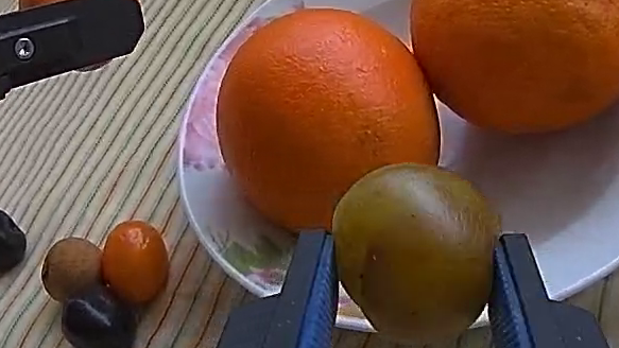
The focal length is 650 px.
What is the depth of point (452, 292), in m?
0.107
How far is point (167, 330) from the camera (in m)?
0.198
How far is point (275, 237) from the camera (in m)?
0.187
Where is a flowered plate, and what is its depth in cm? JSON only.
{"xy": [599, 188], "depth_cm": 18.0}
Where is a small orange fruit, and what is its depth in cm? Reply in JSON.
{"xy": [322, 98], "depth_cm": 16.8}
